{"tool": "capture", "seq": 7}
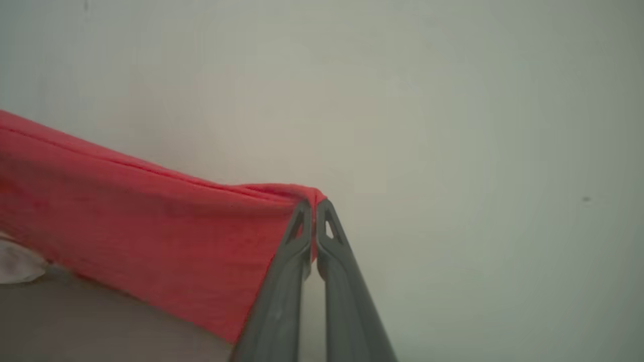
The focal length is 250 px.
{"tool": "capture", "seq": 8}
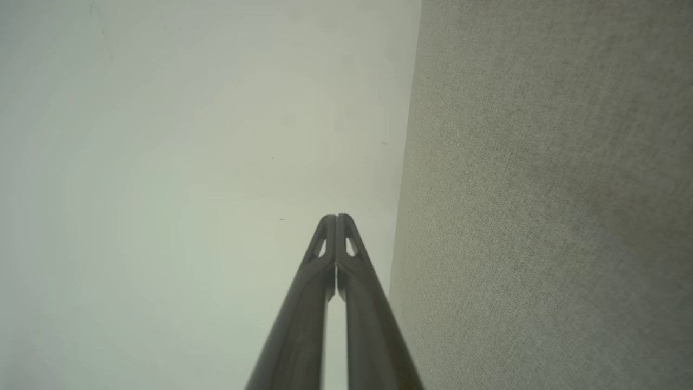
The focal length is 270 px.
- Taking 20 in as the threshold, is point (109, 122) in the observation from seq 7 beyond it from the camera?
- no
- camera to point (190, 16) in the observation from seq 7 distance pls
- 9.1 in
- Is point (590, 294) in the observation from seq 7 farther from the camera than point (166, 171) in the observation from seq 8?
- no
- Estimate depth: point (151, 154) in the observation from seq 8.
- 14.7 in
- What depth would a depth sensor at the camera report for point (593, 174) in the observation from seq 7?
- 8.6 in
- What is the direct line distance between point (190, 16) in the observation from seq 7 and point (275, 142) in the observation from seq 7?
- 5.6 in
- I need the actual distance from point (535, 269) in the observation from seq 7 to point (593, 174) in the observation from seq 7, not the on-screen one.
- 4.3 in
